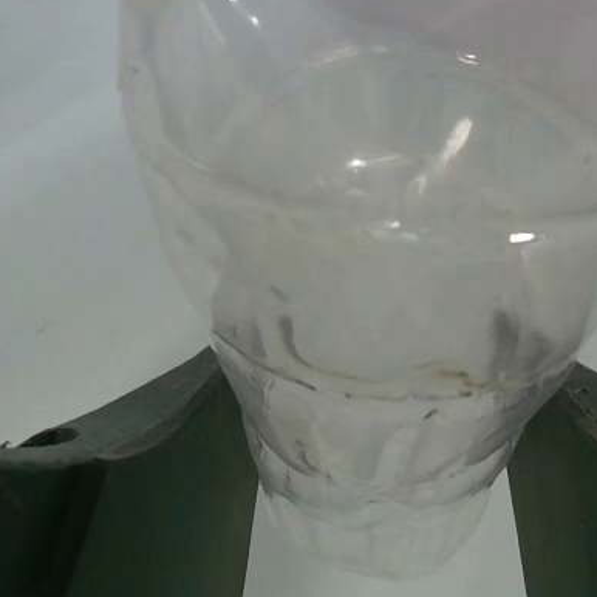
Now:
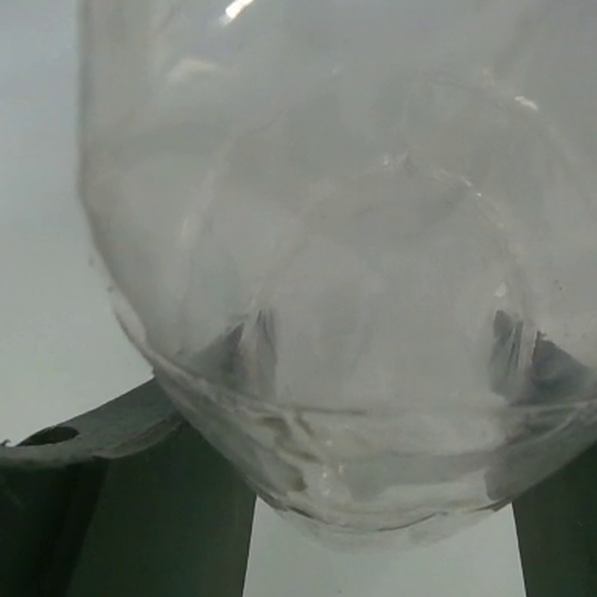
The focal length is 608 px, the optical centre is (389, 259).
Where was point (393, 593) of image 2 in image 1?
out of view
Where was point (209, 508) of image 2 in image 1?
on the gripper
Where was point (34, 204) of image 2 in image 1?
out of view
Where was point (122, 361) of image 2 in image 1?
out of view
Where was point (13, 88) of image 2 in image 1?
out of view
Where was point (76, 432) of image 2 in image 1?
on the gripper
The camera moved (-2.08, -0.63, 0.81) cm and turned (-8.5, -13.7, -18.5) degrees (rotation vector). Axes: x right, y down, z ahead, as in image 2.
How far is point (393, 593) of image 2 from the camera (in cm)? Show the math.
Same point in image 1: out of view, so can't triangulate
Depth: about 29.2 cm
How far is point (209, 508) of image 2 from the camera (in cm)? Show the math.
Same point in image 1: it moves with the camera, so can't triangulate
Depth: about 9.4 cm
